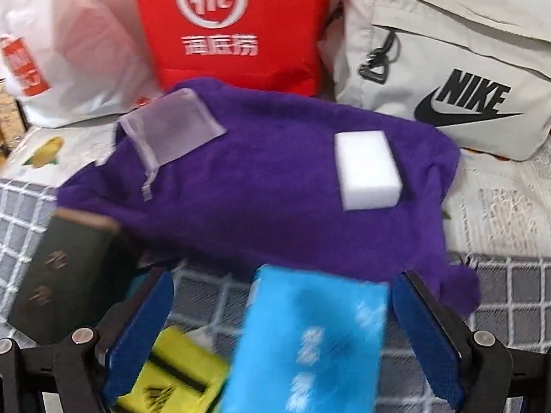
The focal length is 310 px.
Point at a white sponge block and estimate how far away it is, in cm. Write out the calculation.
Pixel: (368, 170)
Opposite edges: (337, 173), (396, 166)
Span in pixels = sqrt((396 - 337)^2 + (173 - 166)^2) = 59 px
True span: about 5.7 cm
Distance = focal length * true span / span in pixels = 310 * 5.7 / 59 = 29.9 cm
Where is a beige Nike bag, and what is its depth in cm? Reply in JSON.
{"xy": [453, 66], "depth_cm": 28.4}
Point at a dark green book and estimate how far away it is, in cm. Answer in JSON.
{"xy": [70, 274], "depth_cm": 18.7}
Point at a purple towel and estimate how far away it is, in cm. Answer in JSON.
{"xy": [277, 194], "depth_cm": 30.3}
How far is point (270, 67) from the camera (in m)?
0.349
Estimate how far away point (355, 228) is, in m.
0.274
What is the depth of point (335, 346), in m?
0.161
